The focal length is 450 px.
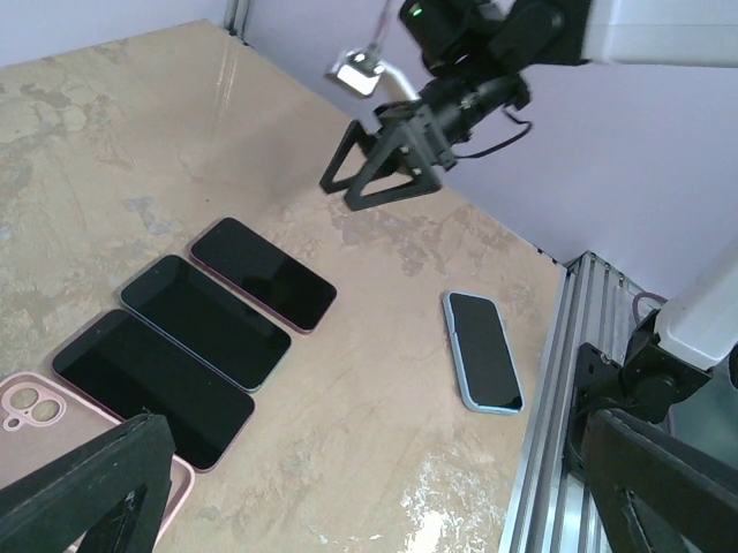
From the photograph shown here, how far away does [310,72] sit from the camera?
2.560ft

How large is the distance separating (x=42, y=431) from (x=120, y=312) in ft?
0.34

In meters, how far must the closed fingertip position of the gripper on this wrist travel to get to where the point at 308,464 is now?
0.31

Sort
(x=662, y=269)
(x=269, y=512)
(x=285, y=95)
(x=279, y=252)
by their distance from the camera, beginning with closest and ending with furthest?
(x=269, y=512)
(x=279, y=252)
(x=285, y=95)
(x=662, y=269)

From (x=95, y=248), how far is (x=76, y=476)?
405mm

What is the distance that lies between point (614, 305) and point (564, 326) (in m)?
0.14

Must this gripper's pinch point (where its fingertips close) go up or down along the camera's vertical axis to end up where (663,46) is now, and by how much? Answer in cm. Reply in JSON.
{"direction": "up", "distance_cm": 20.2}

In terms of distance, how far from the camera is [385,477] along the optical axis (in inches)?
15.52

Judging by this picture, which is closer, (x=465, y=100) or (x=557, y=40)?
(x=557, y=40)

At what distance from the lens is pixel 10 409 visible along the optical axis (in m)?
0.31

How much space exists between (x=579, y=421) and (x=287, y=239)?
1.302ft

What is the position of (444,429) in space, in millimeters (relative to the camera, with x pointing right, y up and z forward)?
(74, -151, 448)

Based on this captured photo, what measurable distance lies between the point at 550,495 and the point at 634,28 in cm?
42.4

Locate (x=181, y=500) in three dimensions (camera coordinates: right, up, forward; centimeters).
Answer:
(-13.3, -15.7, 31.4)

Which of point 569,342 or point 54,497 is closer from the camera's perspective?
point 54,497

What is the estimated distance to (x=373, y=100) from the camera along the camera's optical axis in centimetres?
76.2

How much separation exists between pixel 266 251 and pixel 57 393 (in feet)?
0.73

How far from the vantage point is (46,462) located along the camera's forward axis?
299mm

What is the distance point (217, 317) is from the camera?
41.0cm

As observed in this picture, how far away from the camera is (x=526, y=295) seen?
0.63 m

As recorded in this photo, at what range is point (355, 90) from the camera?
0.38 m

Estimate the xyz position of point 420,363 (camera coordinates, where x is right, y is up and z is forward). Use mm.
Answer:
(53, -92, 486)

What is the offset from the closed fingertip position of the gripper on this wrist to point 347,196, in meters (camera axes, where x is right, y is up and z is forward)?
(-0.020, 0.101, 0.275)

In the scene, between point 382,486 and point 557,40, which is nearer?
point 557,40

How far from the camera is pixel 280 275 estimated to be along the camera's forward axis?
0.47 metres

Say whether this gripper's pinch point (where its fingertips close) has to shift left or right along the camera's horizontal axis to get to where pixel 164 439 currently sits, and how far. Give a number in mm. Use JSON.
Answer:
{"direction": "left", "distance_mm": 45}

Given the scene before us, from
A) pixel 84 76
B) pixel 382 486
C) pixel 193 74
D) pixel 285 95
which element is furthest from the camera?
pixel 285 95
